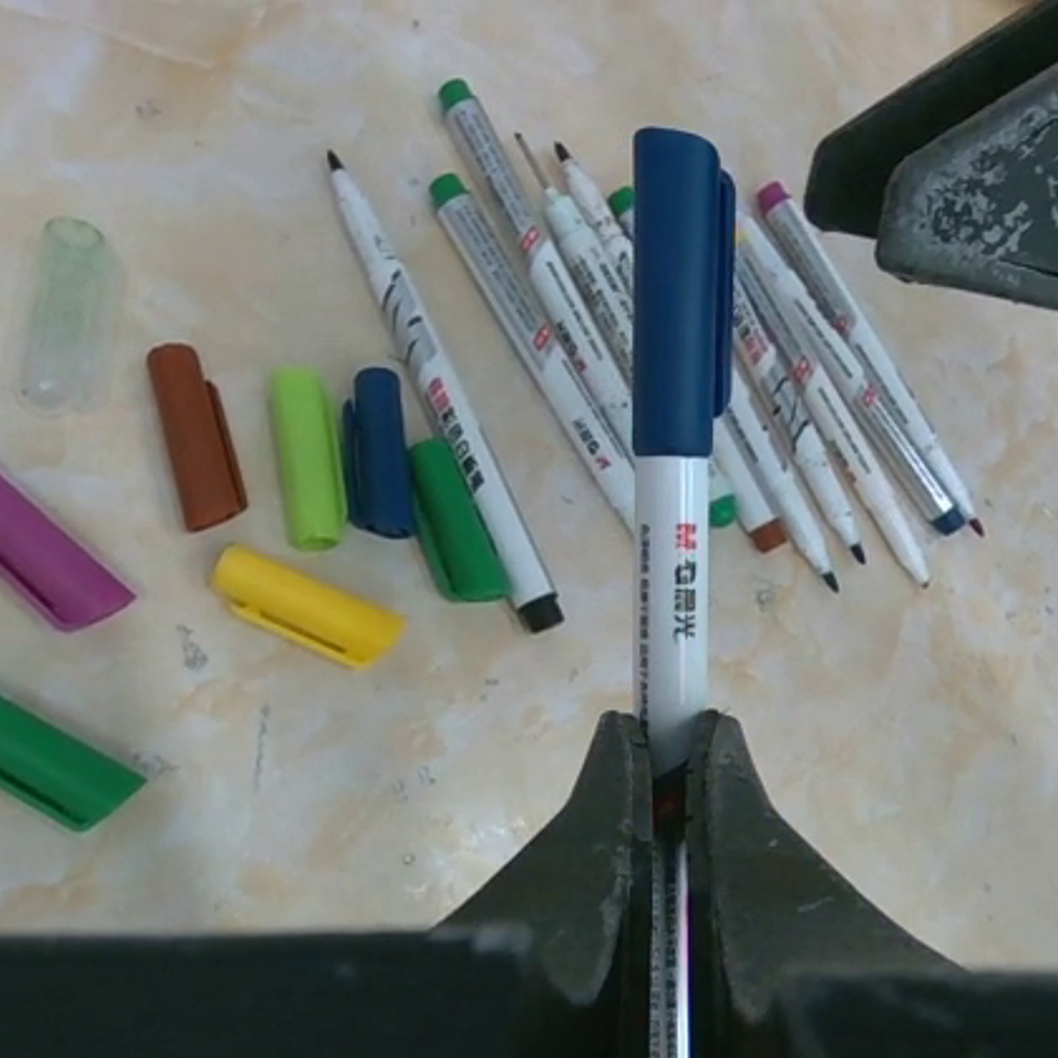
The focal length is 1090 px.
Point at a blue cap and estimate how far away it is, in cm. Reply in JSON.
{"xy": [683, 182], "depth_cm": 14.0}
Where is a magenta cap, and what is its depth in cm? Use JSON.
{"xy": [1, 522], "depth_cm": 21.0}
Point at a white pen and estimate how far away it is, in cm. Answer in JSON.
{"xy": [505, 288], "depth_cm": 29.0}
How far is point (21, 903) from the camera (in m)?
0.201
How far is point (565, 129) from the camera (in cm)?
32.8
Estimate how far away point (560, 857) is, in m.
0.095
